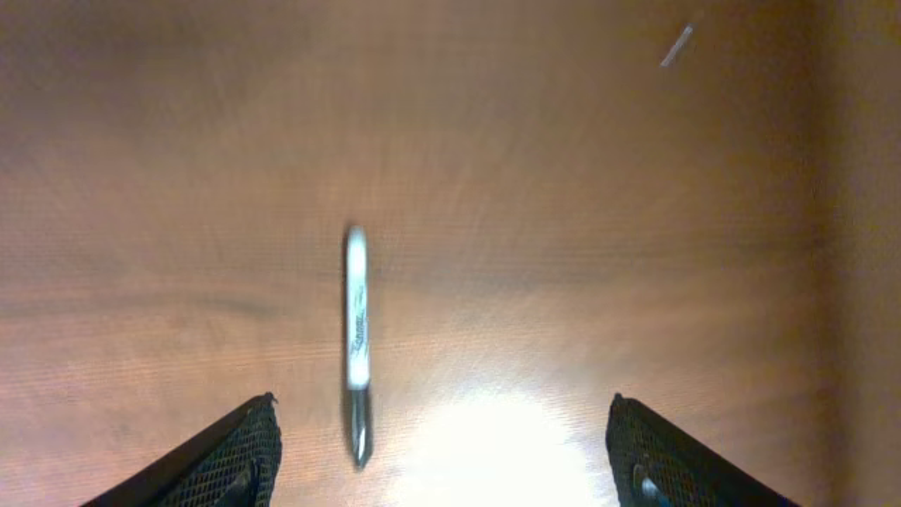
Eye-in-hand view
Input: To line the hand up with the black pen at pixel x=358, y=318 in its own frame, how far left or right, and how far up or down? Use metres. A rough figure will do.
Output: Aligning the claw with the black pen at pixel x=358, y=318 in the gripper frame takes 0.05 metres left and 0.07 metres down.
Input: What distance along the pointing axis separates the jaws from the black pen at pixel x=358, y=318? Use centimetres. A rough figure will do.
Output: The axial distance from the jaws to the black pen at pixel x=358, y=318 is 15 centimetres.
